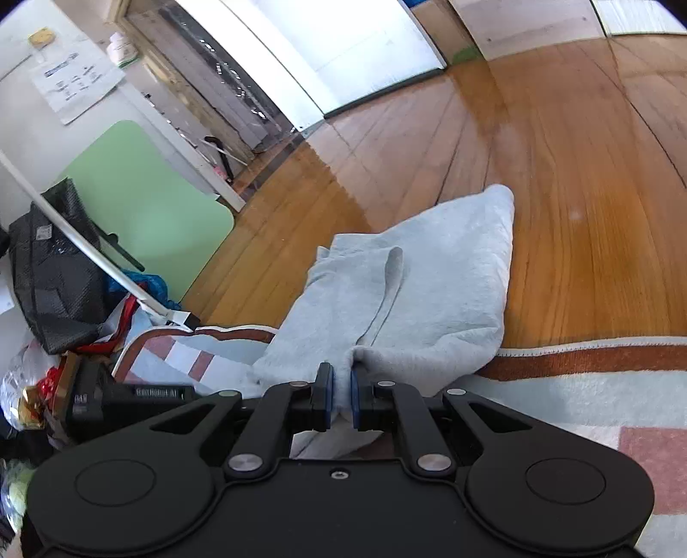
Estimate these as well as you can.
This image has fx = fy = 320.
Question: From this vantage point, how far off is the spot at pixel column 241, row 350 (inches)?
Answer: 19 in

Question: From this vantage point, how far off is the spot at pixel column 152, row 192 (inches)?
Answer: 34 in

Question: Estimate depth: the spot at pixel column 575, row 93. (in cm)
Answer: 37 cm

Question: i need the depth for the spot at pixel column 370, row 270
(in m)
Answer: 0.32 m

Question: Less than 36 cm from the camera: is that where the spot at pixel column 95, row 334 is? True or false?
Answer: False

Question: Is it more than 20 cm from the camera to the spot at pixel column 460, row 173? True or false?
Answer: True

